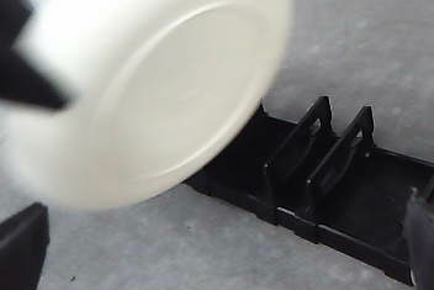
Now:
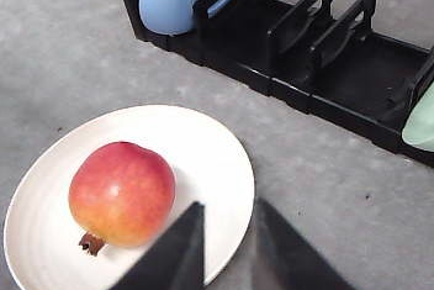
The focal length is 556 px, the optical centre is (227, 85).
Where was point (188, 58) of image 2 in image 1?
[196, 188]
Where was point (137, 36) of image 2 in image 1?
hidden
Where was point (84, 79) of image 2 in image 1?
[97, 220]
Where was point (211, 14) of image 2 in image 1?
hidden
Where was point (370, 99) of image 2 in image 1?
[379, 223]
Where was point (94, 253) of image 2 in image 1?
out of view
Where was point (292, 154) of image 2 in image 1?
out of view
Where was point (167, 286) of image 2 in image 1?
on the gripper
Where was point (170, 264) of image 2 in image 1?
on the gripper
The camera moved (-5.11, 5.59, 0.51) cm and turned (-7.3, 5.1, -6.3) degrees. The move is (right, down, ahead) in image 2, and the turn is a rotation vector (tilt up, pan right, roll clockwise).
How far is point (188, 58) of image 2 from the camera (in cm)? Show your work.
Match in image 1: (196, 188)
Lens distortion: small
With the camera's turn undone = (196, 188) rotated by (7.3, -5.1, 6.3) degrees = (140, 110)
Disparity in y = 110 − 58 = 52 px
Pixels from centre = 110 − 85 = 25 px
Depth = (focal length × move down − pixels from centre × move ahead) / disparity = (556 × 5.59 − 25 × 0.51) / 52 = (3108.04 − 12.75) / 52 = 3095.29 / 52 = 59.5 cm
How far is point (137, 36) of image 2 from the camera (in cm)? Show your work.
Match in image 1: hidden, so can't triangulate
Depth ≈ 62.7 cm
